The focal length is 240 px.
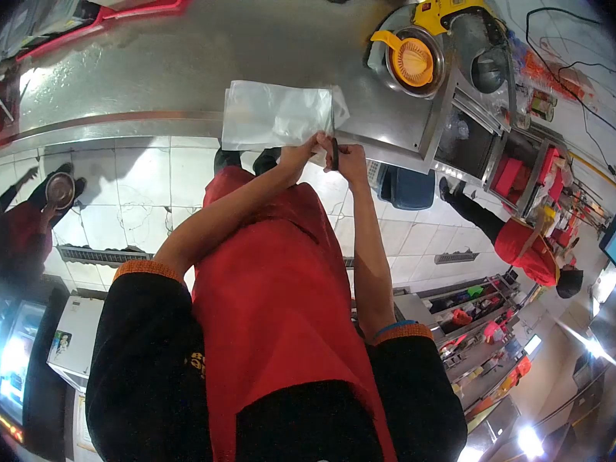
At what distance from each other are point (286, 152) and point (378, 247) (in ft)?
0.886

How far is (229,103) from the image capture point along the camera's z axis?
456 mm

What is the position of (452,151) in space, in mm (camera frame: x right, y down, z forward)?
(716, -393, 970)

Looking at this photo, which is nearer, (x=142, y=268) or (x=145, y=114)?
(x=142, y=268)

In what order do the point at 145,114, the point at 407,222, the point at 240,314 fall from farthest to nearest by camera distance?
the point at 407,222
the point at 145,114
the point at 240,314

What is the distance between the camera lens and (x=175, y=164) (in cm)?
122.2

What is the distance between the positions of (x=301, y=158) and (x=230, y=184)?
6.98 inches

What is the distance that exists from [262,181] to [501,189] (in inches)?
74.25

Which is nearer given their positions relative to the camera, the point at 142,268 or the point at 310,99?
the point at 142,268

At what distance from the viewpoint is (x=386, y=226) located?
6.571 ft

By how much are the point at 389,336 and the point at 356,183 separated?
0.978 feet

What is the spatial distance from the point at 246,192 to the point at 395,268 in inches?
90.03

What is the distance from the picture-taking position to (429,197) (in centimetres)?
122.1

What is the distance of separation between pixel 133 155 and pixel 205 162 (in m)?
0.494

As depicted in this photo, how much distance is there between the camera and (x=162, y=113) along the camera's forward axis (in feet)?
1.371

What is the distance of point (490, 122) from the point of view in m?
0.708

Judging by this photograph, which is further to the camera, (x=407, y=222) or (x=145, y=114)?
(x=407, y=222)

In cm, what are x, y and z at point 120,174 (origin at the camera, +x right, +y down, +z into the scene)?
(-119.3, -36.1, 113.2)

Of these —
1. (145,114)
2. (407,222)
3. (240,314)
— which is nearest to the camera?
(240,314)

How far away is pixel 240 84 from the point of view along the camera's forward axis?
440 millimetres

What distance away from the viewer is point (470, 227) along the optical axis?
2.435 meters

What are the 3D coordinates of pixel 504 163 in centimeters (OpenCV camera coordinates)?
(150.1, -51.8, 129.1)

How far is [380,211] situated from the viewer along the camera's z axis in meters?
1.891
